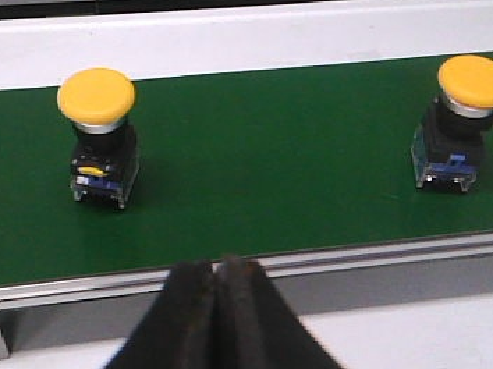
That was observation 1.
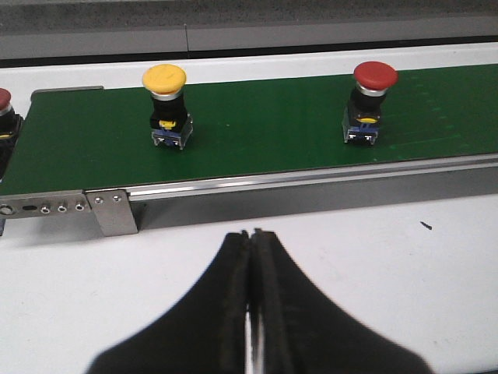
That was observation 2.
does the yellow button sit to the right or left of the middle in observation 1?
left
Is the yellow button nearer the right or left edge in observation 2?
left
